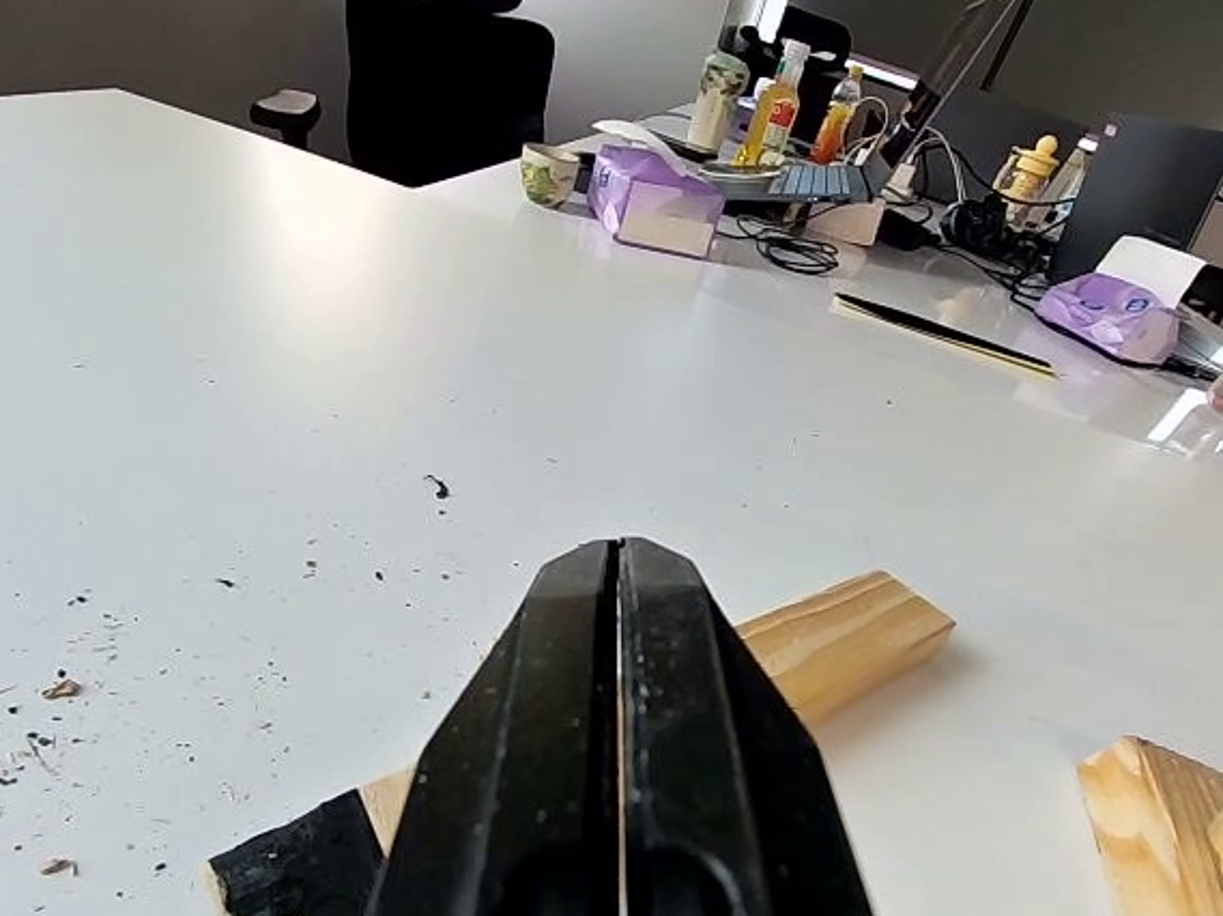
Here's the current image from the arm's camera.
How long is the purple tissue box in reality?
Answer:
13.4 cm
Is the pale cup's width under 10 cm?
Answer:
yes
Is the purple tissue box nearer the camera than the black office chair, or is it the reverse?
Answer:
the purple tissue box
